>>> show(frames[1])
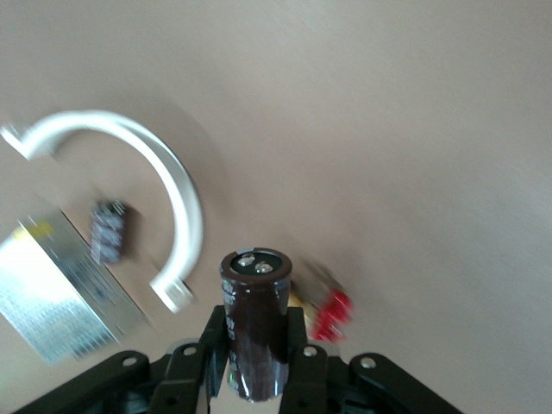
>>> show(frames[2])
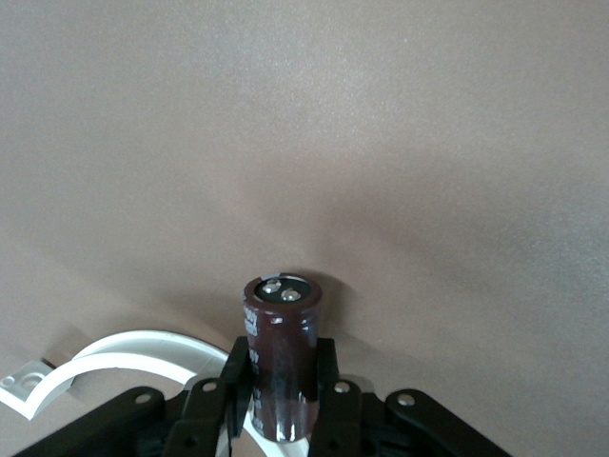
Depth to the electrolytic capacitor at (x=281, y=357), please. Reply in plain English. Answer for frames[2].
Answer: The camera is 13 centimeters from the electrolytic capacitor at (x=281, y=357).
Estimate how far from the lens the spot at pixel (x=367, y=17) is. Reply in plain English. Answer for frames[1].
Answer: 20 centimeters, roughly.
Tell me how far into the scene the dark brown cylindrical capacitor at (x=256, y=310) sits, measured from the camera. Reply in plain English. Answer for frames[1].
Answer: Maybe 13 centimeters.
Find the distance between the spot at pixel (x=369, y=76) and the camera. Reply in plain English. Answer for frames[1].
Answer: The camera is 21 centimeters from the spot at pixel (x=369, y=76).
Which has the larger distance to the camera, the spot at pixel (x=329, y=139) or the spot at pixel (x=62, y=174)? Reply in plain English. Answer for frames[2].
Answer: The spot at pixel (x=62, y=174) is the more distant one.
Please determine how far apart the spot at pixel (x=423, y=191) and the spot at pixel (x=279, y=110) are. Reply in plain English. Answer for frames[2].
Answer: My estimate is 7 centimeters.
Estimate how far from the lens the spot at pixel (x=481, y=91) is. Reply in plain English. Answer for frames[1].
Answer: Looks like 20 centimeters.
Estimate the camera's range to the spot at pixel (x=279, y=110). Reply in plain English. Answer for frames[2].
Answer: About 15 centimeters from the camera.
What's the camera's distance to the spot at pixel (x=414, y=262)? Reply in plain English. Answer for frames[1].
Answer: Roughly 25 centimeters from the viewpoint.
